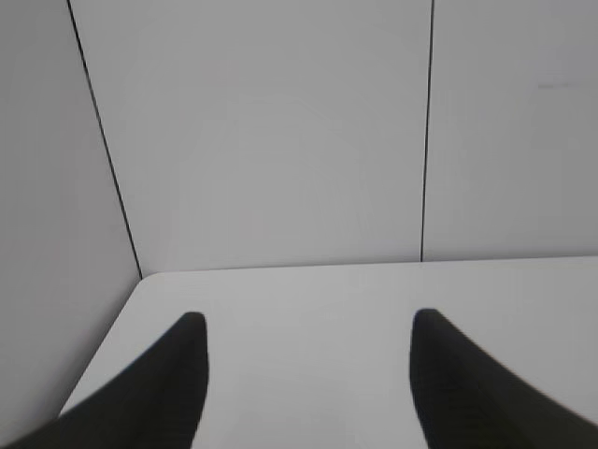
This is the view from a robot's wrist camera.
**Work out how far the point at (74, 419) is from the camera's viewpoint. (in inches) Answer in a sentence.**
The camera is 2.9 inches from the point at (74, 419).

**From the camera, how far is the point at (461, 92)? (in inches) Answer in a sentence.**
The camera is 20.9 inches from the point at (461, 92).

**Estimate depth: the point at (327, 192). (in inches) Tell me briefly.**
About 23.1 inches from the camera.

**Give me the range from the camera to the point at (283, 326). (in inches) Tell me briefly.**
Depth: 19.2 inches.

**How far from the point at (283, 326) is the point at (420, 215)? (in inches) Tell me briefly.**
approx 9.4 inches

**Estimate depth: the point at (341, 304). (in inches) Tell me briefly.**
About 20.3 inches.

**Distance of the point at (337, 315) from the lens? (in inches) Tell me briefly.**
19.6 inches or so.

**depth of the point at (420, 215)
(in inches) Tell me briefly.**
About 23.6 inches from the camera.

